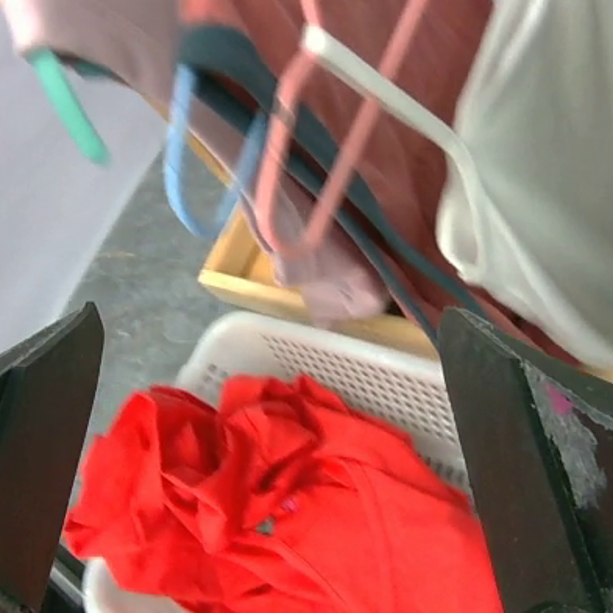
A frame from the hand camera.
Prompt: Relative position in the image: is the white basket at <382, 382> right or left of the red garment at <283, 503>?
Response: Right

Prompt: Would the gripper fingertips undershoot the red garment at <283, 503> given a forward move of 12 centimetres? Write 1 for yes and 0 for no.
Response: 0

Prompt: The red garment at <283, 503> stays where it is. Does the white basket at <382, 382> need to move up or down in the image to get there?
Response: Down

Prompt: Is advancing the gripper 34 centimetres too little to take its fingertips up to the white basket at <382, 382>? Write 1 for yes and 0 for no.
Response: 0

